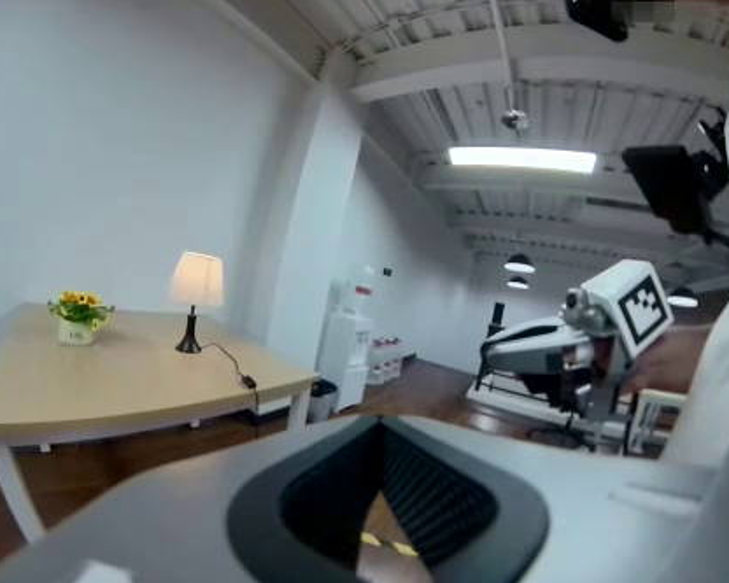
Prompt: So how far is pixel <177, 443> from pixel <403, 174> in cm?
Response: 316

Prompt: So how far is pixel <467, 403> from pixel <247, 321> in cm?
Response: 247

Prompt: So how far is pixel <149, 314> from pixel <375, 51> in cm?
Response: 234

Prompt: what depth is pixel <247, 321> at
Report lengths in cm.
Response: 167

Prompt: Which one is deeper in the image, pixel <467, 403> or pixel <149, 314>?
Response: pixel <467, 403>

